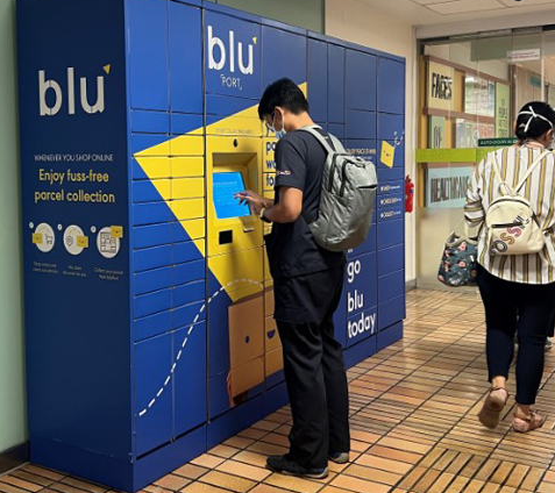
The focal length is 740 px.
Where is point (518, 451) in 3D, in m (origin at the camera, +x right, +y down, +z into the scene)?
(1.11, 0.95, 3.50)

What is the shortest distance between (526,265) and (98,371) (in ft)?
6.57

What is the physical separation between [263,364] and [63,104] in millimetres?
1679

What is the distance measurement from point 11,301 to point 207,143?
1118 millimetres

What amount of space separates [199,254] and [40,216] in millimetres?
714

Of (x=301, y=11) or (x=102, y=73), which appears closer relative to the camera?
(x=102, y=73)

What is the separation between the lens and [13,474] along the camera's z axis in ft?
10.5

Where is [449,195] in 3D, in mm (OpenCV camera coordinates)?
(1777, -525, 7676)

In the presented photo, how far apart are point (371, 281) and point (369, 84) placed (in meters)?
1.32

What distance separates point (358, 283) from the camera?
4.84 m

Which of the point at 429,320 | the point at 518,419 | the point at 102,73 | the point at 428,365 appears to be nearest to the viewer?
the point at 102,73

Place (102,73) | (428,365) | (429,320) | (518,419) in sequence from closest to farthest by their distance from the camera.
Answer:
1. (102,73)
2. (518,419)
3. (428,365)
4. (429,320)

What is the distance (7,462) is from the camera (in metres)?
3.22

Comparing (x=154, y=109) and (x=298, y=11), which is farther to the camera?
(x=298, y=11)

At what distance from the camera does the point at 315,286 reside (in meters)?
3.09

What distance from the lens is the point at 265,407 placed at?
392 centimetres

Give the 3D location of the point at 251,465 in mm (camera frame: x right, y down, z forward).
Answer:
(-115, 974, 3310)

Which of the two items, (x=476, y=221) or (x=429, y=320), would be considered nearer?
(x=476, y=221)

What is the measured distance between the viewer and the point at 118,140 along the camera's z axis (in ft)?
9.37

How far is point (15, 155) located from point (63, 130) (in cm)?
31

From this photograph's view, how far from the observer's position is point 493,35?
727 cm

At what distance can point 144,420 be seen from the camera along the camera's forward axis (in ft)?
9.93

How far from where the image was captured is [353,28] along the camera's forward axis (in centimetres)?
640
